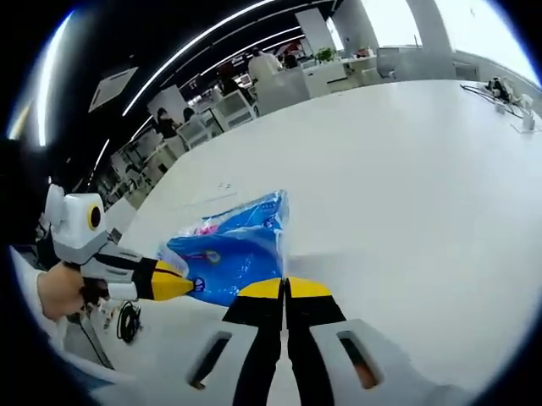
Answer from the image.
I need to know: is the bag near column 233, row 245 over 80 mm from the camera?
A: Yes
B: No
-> A: Yes
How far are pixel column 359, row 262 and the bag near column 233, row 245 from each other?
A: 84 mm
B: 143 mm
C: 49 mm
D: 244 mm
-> B: 143 mm
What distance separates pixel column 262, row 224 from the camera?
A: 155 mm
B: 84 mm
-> A: 155 mm
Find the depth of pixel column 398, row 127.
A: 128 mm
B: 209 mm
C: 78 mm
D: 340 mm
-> D: 340 mm
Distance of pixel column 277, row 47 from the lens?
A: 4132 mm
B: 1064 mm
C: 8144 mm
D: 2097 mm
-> A: 4132 mm
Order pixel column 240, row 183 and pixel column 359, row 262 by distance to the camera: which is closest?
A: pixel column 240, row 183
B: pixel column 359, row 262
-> B: pixel column 359, row 262
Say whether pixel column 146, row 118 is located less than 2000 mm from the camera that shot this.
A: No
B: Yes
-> A: No
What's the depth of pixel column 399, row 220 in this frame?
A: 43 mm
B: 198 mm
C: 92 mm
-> B: 198 mm
